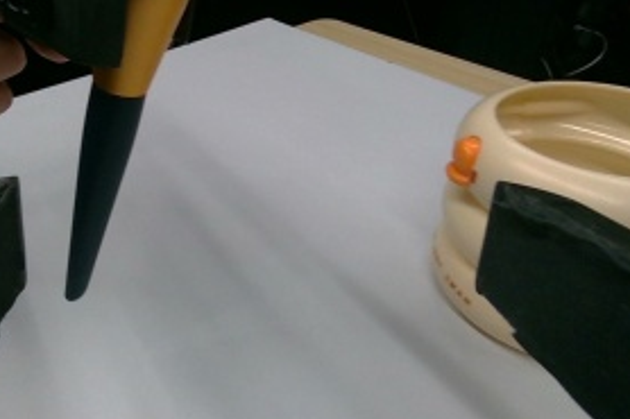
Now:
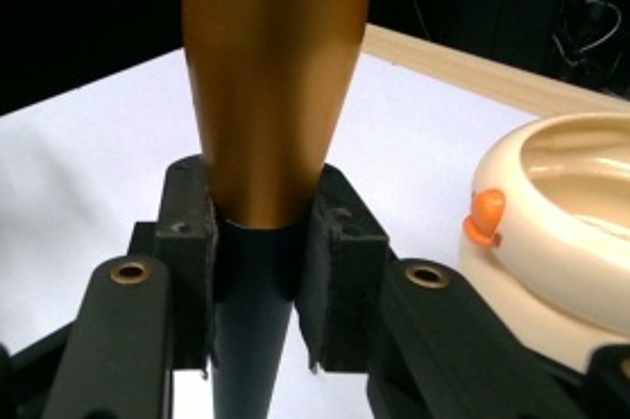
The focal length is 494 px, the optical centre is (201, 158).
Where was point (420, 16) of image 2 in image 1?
[416, 35]
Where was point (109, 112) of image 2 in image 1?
hidden
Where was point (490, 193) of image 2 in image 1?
[469, 139]
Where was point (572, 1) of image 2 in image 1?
[560, 26]
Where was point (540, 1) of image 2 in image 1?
[531, 24]
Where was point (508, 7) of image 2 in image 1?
[500, 30]
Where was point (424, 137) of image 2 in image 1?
[416, 123]
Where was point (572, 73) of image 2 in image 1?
hidden
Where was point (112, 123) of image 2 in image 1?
hidden
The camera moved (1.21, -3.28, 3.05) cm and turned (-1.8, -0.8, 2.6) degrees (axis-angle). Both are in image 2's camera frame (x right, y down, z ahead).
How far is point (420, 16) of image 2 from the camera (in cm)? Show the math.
Match in image 1: (416, 35)
Lens distortion: small
Corrected for the turn = (416, 35) rotated by (1.8, 0.8, -2.6) degrees = (420, 8)
Shift in y = 8 - 16 = -8 px, too small to triangulate
Estimated depth: about 136.8 cm
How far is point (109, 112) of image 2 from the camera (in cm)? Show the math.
Match in image 1: hidden, so can't triangulate
Estimated depth: about 46.9 cm
